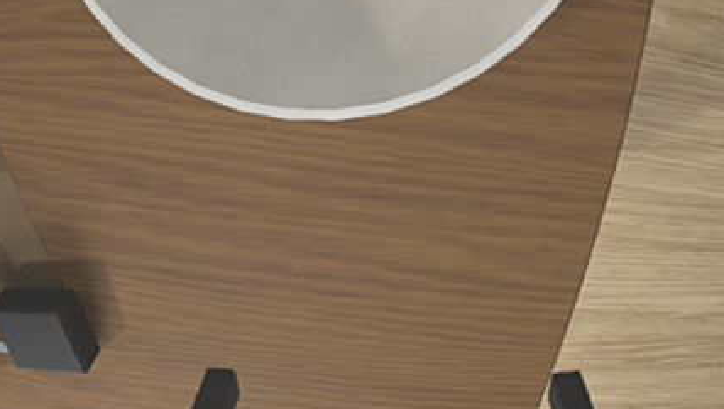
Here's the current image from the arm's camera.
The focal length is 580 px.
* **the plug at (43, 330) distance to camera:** 23.4 centimeters
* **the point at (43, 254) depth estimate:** 23.8 centimeters
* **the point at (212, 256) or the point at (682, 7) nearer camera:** the point at (212, 256)
